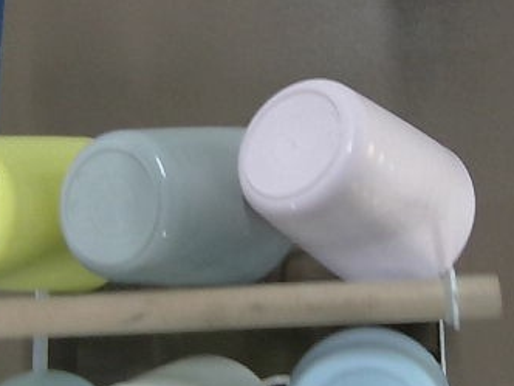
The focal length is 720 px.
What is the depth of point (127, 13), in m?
0.455
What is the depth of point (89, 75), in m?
0.449
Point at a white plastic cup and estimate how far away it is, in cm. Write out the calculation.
Position in the image: (369, 194)
Edge pixels: (253, 118), (457, 255)
Span in the image = sqrt((457 - 253)**2 + (255 - 118)**2) = 246 px
True span ~ 9.7 cm
Depth = focal length * true span / span in the image = 720 * 9.7 / 246 = 28.4 cm
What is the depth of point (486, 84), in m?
0.422
